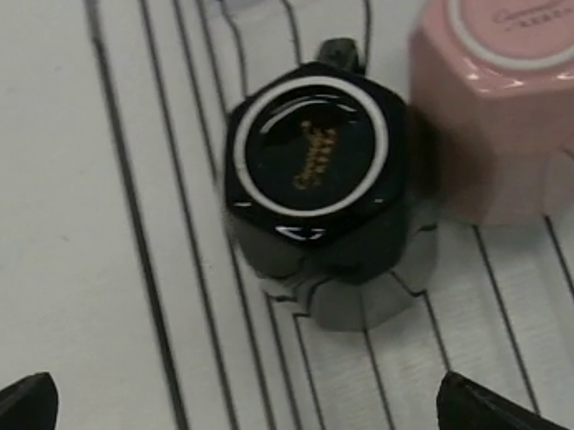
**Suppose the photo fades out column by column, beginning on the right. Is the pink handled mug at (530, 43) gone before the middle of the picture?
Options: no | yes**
yes

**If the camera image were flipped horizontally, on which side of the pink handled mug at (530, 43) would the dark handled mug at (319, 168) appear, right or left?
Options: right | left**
right

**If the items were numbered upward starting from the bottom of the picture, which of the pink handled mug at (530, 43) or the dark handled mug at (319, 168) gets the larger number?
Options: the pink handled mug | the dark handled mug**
the pink handled mug

